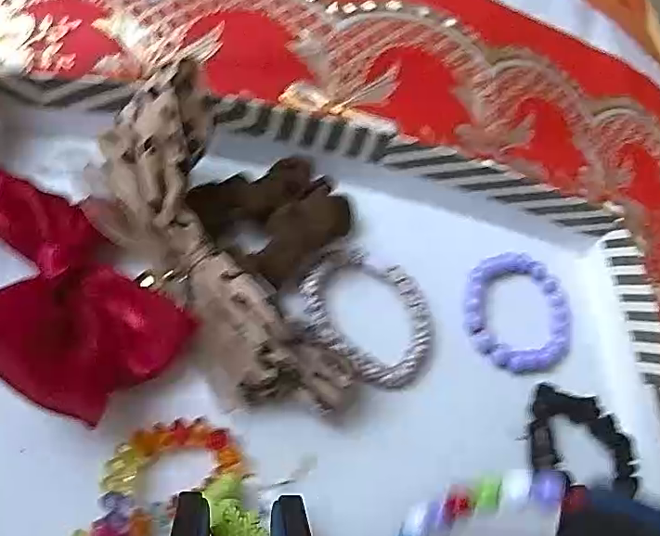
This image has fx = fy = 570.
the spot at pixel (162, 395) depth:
19 centimeters
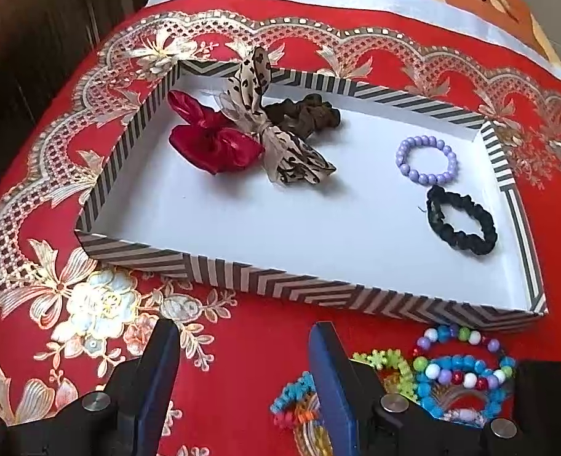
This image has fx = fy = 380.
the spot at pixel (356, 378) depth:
9 centimeters
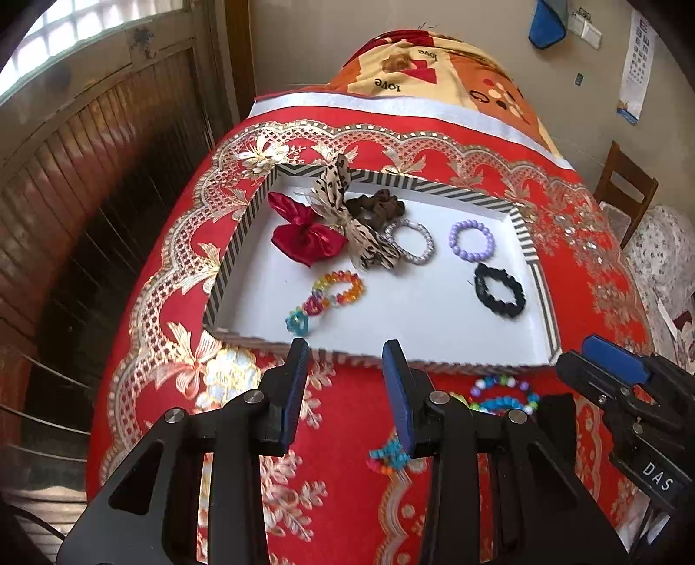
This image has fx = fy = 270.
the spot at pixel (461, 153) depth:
38 centimeters
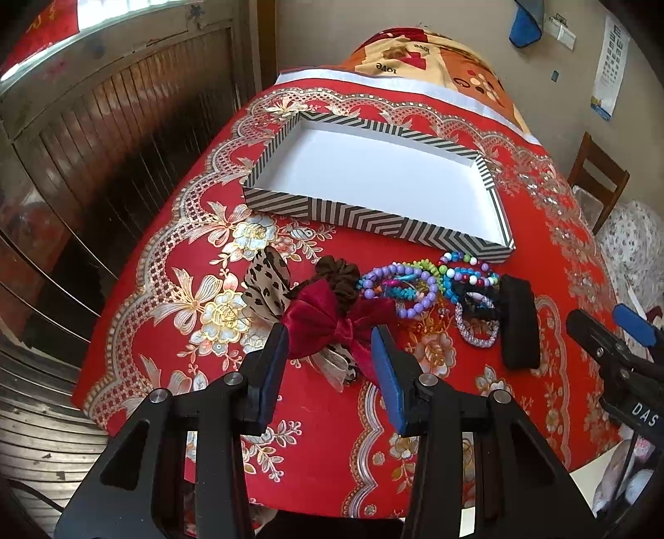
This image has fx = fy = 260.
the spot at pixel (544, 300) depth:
26 centimeters
